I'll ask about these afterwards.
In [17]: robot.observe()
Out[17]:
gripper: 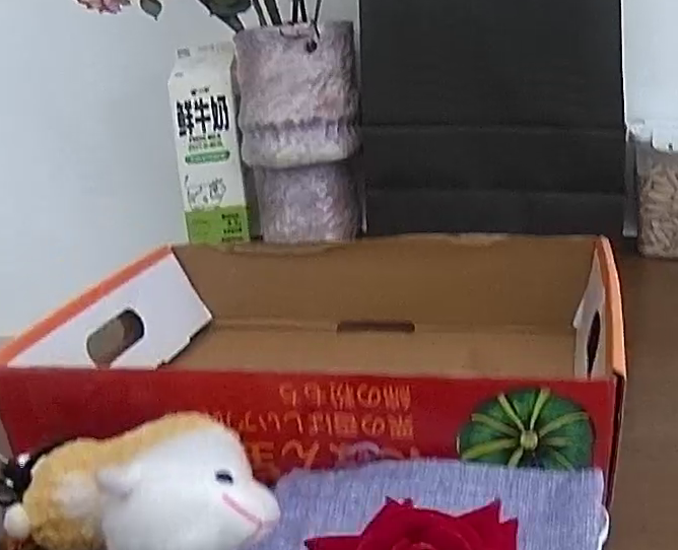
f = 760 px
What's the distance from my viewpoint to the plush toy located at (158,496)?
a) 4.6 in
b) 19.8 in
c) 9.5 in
c) 9.5 in
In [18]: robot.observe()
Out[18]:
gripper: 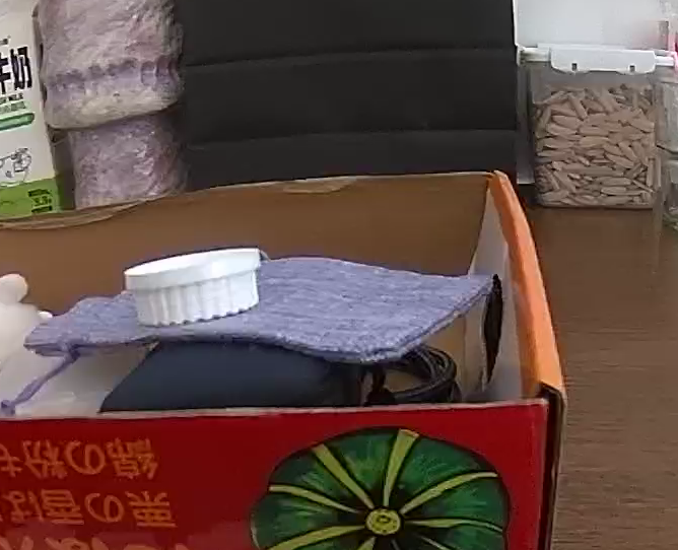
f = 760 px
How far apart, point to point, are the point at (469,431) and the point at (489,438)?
0.2 in
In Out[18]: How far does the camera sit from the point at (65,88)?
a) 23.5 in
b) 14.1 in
a) 23.5 in
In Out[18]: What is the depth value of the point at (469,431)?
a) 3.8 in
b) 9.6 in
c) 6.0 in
c) 6.0 in
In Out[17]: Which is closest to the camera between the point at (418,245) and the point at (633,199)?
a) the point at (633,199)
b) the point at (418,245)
b) the point at (418,245)
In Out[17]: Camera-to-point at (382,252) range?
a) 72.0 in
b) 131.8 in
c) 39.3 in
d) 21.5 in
d) 21.5 in
